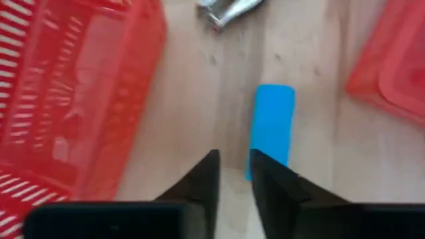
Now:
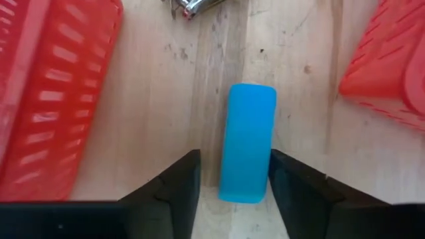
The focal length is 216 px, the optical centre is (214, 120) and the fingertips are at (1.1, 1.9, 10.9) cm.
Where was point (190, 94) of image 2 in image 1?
[218, 94]
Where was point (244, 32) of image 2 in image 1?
[263, 41]
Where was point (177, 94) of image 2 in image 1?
[208, 95]
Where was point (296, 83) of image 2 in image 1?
[307, 83]
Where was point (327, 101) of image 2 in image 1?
[334, 98]
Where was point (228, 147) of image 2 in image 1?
[255, 137]
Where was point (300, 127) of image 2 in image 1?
[312, 120]
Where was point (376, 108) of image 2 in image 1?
[376, 103]
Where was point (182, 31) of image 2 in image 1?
[212, 42]
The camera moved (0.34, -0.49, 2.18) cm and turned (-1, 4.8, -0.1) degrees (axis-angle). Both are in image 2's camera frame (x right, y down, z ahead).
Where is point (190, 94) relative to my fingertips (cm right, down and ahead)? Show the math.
In image 1: (218, 94)
Lens distortion: small
Corrected for the turn = (218, 94) rotated by (1, -4.8, 0.1) degrees = (200, 90)
Shift in x = 200 − 190 = 10 px
Pixels from centre = 200 − 214 = -14 px
Depth = (focal length × move right − pixels from centre × move ahead) / shift = (216 × 0.34 − (-14) × 2.18) / 10 = (73.44 − (-30.52)) / 10 = 103.96 / 10 = 10.4 cm
Right of the camera = (x − centre x) × depth / focal length = (190 − 214) × 10.4 / 216 = -1.2 cm
Down from the camera = (y − centre y) × depth / focal length = (94 − 120) × 10.4 / 216 = -1.3 cm
Offset = (right, down, depth) − fingertips = (-1.2, -1.3, 10.4) − (1.1, 1.9, 10.9) = (-2.3, -3.2, -0.5) cm
Between the fingers? no
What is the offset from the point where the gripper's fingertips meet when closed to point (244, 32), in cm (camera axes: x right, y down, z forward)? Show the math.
In image 1: (263, 41)
Lens distortion: small
Corrected for the turn = (263, 41) rotated by (1, -4.8, 0.1) degrees = (245, 38)
Shift in y = 38 − 32 = 6 px, too small to triangulate
Estimated depth ≈ 10.0 cm
Right of the camera = (x − centre x) × depth / focal length = (244 − 214) × 10.0 / 216 = 1.4 cm
Down from the camera = (y − centre y) × depth / focal length = (32 − 120) × 10.0 / 216 = -4.1 cm
Offset = (right, down, depth) − fingertips = (1.4, -4.1, 10.0) − (1.1, 1.9, 10.9) = (0.3, -6.0, -0.9) cm
Between the fingers? no
